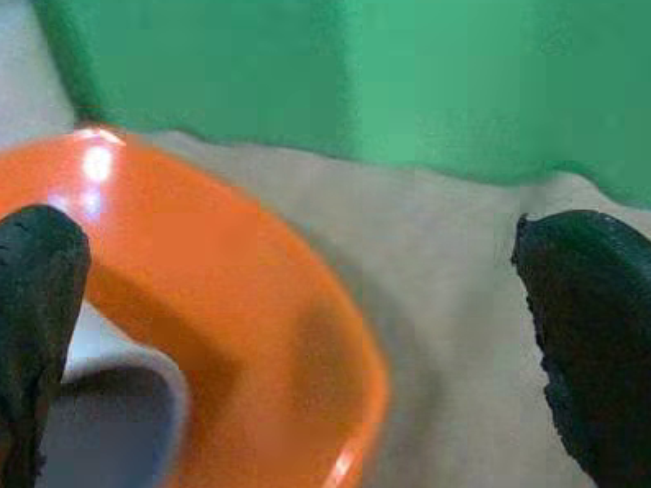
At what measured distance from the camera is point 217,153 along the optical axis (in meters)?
0.35

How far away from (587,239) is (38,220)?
0.07 metres

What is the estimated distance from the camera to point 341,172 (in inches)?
12.46

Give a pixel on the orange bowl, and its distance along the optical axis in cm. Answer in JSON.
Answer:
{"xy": [274, 303], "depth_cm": 20.3}

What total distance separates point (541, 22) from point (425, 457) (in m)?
0.15

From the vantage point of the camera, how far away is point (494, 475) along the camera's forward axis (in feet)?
0.68

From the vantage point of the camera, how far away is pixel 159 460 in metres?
0.18

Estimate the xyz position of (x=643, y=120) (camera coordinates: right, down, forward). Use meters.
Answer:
(0.112, -0.044, 0.245)

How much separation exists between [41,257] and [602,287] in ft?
0.22

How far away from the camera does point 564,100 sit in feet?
0.82

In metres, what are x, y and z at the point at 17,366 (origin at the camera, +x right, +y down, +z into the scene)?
(-0.034, 0.013, 0.072)

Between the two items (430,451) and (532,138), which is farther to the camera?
(532,138)

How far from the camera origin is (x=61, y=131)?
364 millimetres

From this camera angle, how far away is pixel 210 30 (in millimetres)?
293

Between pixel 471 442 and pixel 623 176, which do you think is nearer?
pixel 471 442

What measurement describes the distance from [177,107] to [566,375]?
27.4 cm

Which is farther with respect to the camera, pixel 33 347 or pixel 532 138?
pixel 532 138

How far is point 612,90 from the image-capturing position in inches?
9.52
